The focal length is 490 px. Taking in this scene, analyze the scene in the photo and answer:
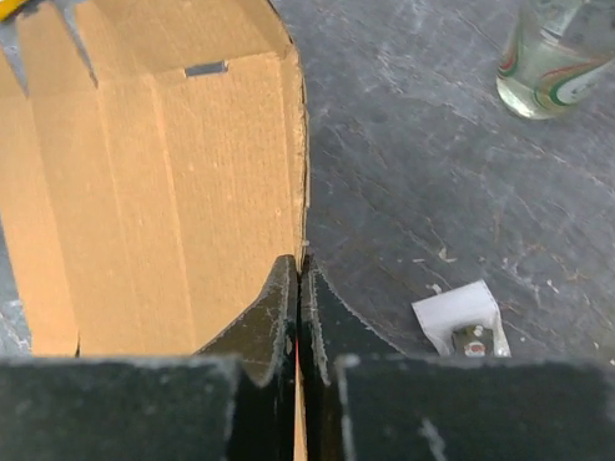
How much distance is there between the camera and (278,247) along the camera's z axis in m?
0.185

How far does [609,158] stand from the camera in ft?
1.126

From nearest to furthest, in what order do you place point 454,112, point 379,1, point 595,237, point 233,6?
point 233,6 < point 595,237 < point 454,112 < point 379,1

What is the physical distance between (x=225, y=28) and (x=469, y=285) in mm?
243

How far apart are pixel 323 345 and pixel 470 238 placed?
0.937 ft

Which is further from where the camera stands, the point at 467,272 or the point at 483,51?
the point at 483,51

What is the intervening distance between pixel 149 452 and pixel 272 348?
51 mm

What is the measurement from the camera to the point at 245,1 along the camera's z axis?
161mm

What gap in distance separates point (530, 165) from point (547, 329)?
0.381ft

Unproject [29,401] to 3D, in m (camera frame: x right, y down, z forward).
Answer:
(-0.019, 0.011, 0.033)

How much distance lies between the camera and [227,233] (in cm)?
19.1

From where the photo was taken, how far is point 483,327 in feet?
1.044

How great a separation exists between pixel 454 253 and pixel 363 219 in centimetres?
6.8

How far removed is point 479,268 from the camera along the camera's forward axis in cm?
33.8

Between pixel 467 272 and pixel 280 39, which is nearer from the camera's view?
pixel 280 39

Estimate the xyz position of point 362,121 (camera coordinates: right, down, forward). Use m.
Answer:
(0.043, -0.085, 0.377)

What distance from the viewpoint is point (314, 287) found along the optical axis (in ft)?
0.381

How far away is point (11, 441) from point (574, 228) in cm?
36.6

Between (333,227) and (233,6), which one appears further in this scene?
(333,227)

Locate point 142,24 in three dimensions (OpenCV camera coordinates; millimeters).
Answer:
(-60, -75, 174)

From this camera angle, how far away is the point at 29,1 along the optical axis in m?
0.456

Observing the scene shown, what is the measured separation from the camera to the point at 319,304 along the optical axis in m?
0.106

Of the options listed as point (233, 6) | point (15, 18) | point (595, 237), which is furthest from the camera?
point (15, 18)
